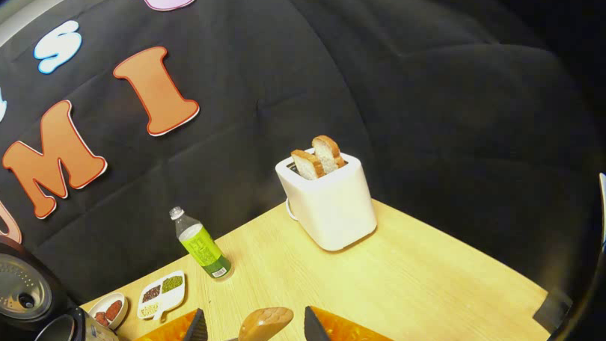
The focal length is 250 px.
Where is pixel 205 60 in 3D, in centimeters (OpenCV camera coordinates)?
(-24.5, -36.3, 56.5)

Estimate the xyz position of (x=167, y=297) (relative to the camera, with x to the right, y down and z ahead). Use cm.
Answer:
(-29.1, 31.5, 39.5)

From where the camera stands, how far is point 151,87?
519 millimetres

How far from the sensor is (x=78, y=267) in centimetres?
47.6

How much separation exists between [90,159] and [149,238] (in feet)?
1.09

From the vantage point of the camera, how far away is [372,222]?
38.7 centimetres

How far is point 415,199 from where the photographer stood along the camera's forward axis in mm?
744

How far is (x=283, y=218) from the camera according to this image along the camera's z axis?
1.904 ft

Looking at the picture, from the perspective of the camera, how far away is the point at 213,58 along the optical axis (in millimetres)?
573

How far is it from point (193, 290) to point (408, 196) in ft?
2.37

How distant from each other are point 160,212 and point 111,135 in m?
0.29

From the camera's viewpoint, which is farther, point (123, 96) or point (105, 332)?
point (123, 96)

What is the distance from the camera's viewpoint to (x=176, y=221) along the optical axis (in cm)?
39.4

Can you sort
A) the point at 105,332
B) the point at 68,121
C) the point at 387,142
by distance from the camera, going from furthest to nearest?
the point at 387,142 → the point at 68,121 → the point at 105,332

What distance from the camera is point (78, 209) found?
1.544ft

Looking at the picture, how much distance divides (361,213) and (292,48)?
593 mm

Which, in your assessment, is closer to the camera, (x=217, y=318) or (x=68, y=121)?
(x=217, y=318)
